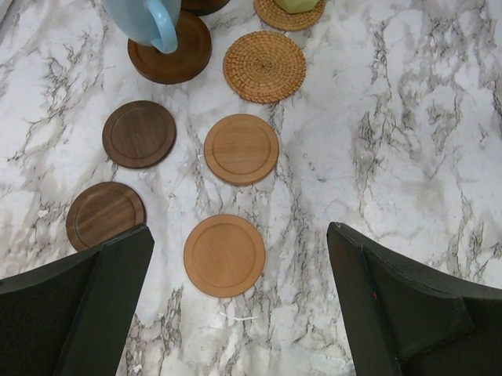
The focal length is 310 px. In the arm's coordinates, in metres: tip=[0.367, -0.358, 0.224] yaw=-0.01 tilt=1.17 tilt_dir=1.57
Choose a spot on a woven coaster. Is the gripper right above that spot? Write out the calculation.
Woven coaster: at (272, 15)
Where the gripper would land: (250, 261)
Error right in the image ≈ 0.033 m
Error up in the image ≈ 0.328 m
Image right, in the arm's axes = (cos(yaw), sin(yaw)) = (cos(-0.01), sin(-0.01)) = (1.000, -0.010)
Image up, in the arm's axes = (-sin(yaw), cos(yaw)) = (0.010, 1.000)
Move = error right · image right + error up · image up = 0.033 · (1.000, -0.010) + 0.328 · (0.010, 1.000) = (0.036, 0.328) m
New position = tip + move = (0.367, -0.358) + (0.036, 0.328) = (0.403, -0.030) m
Distance to move = √(0.036² + 0.328²) = 0.330 m
Lined up (within 0.02 m)? 0.330 ≥ 0.02, so no
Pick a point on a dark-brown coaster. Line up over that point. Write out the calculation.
Dark-brown coaster: at (140, 128)
Where the gripper would land: (250, 261)
Error right in the image ≈ -0.134 m
Error up in the image ≈ 0.159 m
Image right, in the arm's axes = (cos(yaw), sin(yaw)) = (cos(-0.01), sin(-0.01)) = (1.000, -0.010)
Image up, in the arm's axes = (-sin(yaw), cos(yaw)) = (0.010, 1.000)
Move = error right · image right + error up · image up = -0.134 · (1.000, -0.010) + 0.159 · (0.010, 1.000) = (-0.132, 0.160) m
New position = tip + move = (0.367, -0.358) + (-0.132, 0.160) = (0.235, -0.198) m
Distance to move = √((-0.132)² + 0.160²) = 0.207 m
Lined up already (within 0.02 m)? 0.207 ≥ 0.02, so no
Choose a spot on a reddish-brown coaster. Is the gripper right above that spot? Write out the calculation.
Reddish-brown coaster: at (108, 207)
Where the gripper would land: (250, 261)
Error right in the image ≈ -0.162 m
Error up in the image ≈ 0.060 m
Image right, in the arm's axes = (cos(yaw), sin(yaw)) = (cos(-0.01), sin(-0.01)) = (1.000, -0.010)
Image up, in the arm's axes = (-sin(yaw), cos(yaw)) = (0.010, 1.000)
Move = error right · image right + error up · image up = -0.162 · (1.000, -0.010) + 0.060 · (0.010, 1.000) = (-0.161, 0.062) m
New position = tip + move = (0.367, -0.358) + (-0.161, 0.062) = (0.206, -0.296) m
Distance to move = √((-0.161)² + 0.062²) = 0.173 m
Lined up (within 0.02 m)? 0.173 ≥ 0.02, so no
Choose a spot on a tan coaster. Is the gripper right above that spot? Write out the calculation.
Tan coaster: at (263, 63)
Where the gripper would land: (250, 261)
Error right in the image ≈ 0.019 m
Error up in the image ≈ 0.251 m
Image right, in the arm's axes = (cos(yaw), sin(yaw)) = (cos(-0.01), sin(-0.01)) = (1.000, -0.010)
Image up, in the arm's axes = (-sin(yaw), cos(yaw)) = (0.010, 1.000)
Move = error right · image right + error up · image up = 0.019 · (1.000, -0.010) + 0.251 · (0.010, 1.000) = (0.022, 0.251) m
New position = tip + move = (0.367, -0.358) + (0.022, 0.251) = (0.389, -0.107) m
Distance to move = √(0.022² + 0.251²) = 0.252 m
Lined up (within 0.02 m)? 0.252 ≥ 0.02, so no
